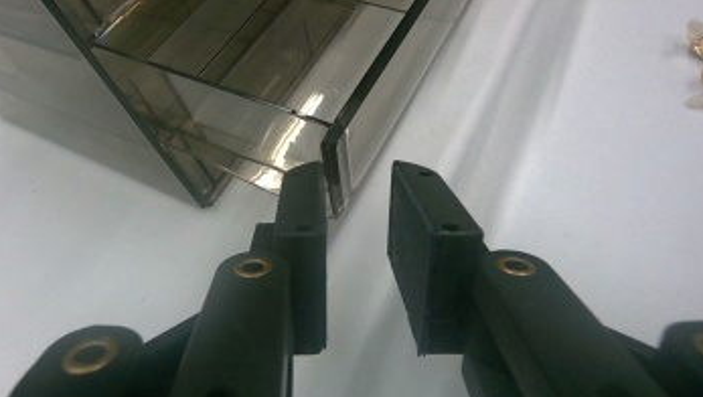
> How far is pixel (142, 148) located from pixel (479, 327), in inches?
Looks like 4.2 in.
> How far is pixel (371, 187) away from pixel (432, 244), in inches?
Looks like 3.2 in.
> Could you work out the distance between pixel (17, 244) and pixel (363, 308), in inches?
About 5.4 in.
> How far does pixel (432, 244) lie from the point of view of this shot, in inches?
Roughly 3.1 in from the viewpoint.
